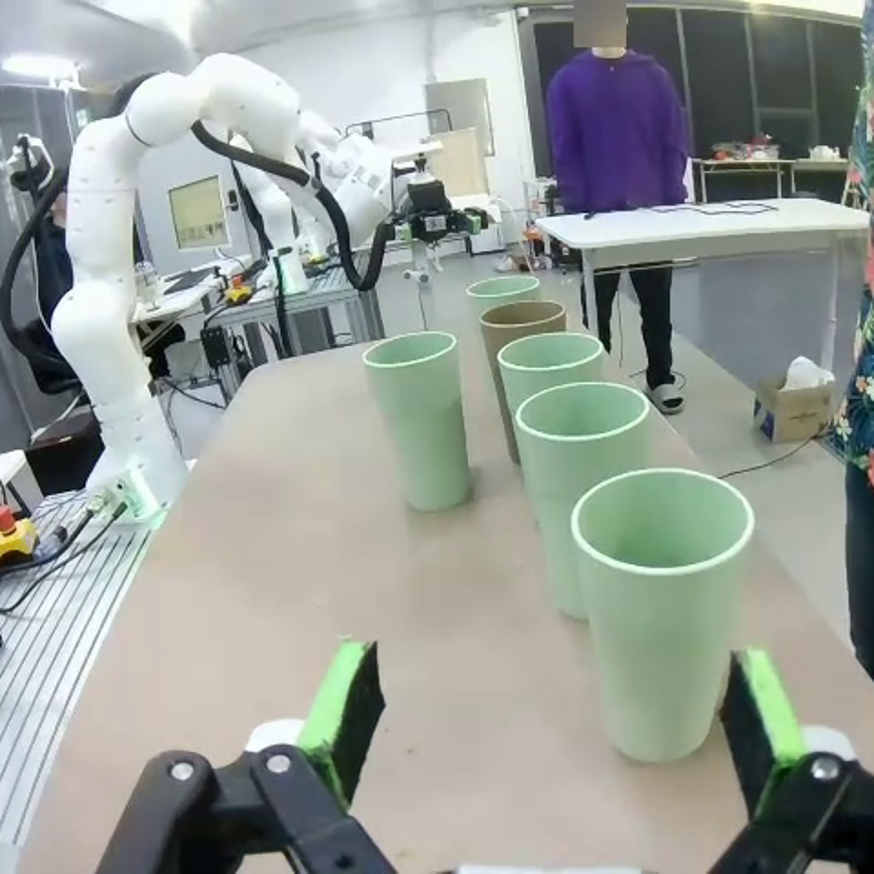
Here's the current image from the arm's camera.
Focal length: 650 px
<question>gripper aperture needed for the mint cup seen at column 661, row 536 in cm? Leave out the unit.</question>
<answer>7.5</answer>
<question>From where this photo was taken, how far away is the mint cup seen at column 661, row 536 in cm? Leave out the unit.</question>
<answer>35.5</answer>
